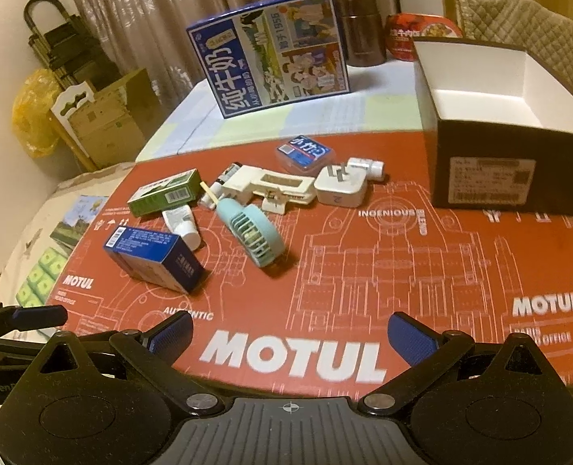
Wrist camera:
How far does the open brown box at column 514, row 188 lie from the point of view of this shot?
Somewhere near 26.4 cm.
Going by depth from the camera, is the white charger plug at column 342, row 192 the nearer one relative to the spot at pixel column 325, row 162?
Yes.
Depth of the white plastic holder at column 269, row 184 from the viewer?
About 38.4 cm from the camera.
